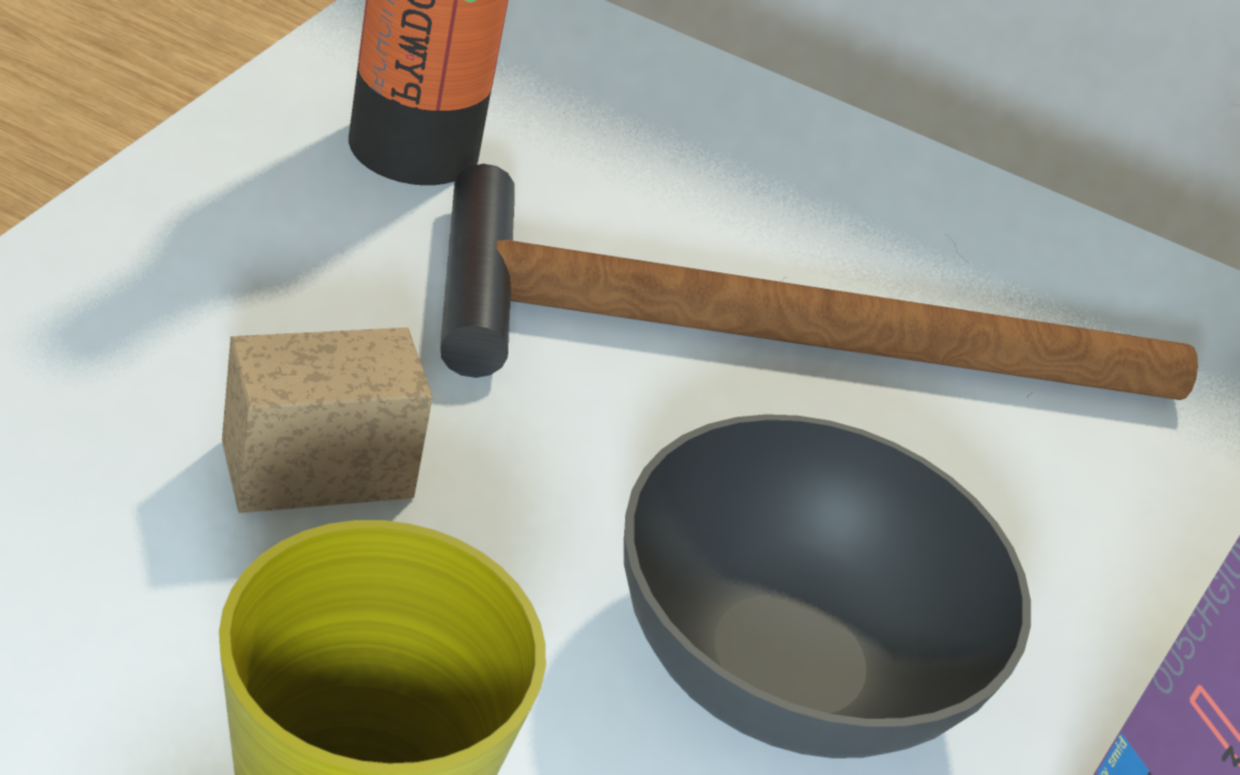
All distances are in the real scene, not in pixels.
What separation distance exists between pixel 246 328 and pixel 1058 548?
331 mm

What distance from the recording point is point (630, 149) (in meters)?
0.871

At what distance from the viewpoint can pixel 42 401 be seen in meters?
0.669

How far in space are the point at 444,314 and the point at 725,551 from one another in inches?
6.01

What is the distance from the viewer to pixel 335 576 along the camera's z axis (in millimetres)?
528

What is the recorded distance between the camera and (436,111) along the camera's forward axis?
2.594 ft

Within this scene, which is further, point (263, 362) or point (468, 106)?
point (468, 106)

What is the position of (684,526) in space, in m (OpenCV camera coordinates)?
(0.023, 0.050, 0.656)

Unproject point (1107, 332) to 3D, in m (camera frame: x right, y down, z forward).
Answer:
(0.212, -0.024, 0.796)

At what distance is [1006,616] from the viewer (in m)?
0.626

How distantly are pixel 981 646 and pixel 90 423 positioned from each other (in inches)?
12.87

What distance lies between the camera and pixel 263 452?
630mm

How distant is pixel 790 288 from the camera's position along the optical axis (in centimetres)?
77.1

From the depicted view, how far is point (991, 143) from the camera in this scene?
120.1cm

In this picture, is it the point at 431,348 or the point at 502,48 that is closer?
the point at 431,348

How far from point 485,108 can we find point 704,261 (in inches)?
4.65

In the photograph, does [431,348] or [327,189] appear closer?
[431,348]
